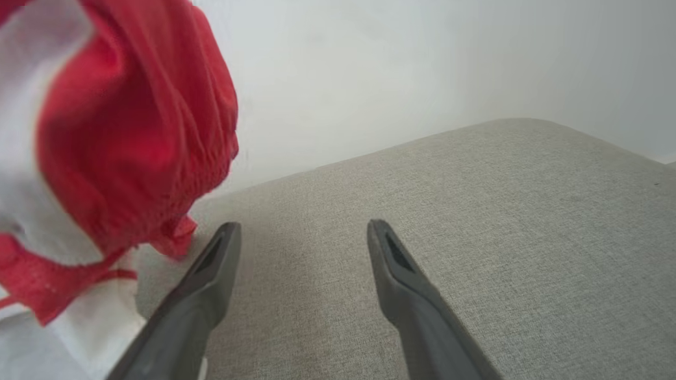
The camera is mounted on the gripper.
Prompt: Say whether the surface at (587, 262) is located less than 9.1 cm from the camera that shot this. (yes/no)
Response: no

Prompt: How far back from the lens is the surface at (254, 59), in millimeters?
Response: It's 499 mm away.

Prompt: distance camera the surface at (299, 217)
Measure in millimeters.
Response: The surface at (299, 217) sits about 318 mm away.

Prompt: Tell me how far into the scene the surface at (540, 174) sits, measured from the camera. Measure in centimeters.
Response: I'd estimate 30.9 cm.

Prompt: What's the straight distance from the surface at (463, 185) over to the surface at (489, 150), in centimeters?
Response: About 8.7 cm, straight-line.

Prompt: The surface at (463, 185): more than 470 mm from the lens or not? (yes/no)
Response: no

